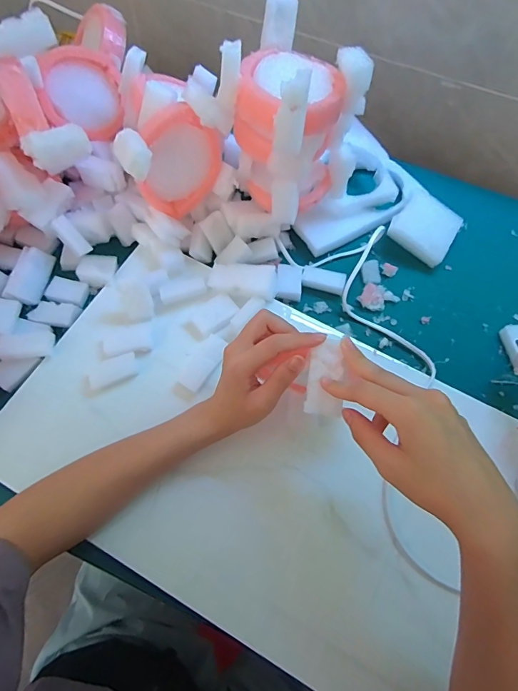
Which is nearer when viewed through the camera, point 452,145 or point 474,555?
point 474,555

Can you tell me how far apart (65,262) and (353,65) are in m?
0.361

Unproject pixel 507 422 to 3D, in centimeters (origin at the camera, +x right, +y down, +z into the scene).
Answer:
(25.5, 7.9, 41.7)

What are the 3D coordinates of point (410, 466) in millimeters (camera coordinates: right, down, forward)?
(89, 71, 240)

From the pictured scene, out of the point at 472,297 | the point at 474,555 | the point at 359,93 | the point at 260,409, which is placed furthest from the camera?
the point at 472,297

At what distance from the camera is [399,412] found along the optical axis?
9.72 inches

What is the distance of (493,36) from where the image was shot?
515mm

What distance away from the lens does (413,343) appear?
0.458 m

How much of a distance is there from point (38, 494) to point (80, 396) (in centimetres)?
10.2

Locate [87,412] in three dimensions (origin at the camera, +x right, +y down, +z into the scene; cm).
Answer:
(-16.9, 6.7, 40.1)

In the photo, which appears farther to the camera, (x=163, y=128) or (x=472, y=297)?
(x=472, y=297)

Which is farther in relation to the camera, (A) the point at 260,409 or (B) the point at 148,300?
(B) the point at 148,300

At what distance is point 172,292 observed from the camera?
0.447 m

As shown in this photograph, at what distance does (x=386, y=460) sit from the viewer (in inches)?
10.00

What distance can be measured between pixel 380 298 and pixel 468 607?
1.020 ft

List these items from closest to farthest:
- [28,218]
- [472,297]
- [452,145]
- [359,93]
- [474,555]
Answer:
[474,555]
[359,93]
[28,218]
[472,297]
[452,145]

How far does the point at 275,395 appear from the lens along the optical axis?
32.3 cm

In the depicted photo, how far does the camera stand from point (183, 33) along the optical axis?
664 mm

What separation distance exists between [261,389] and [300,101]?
231mm

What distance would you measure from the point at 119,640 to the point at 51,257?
434 millimetres

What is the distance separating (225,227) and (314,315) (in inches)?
5.76

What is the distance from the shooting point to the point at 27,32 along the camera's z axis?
0.379m

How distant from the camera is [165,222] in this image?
1.499 ft
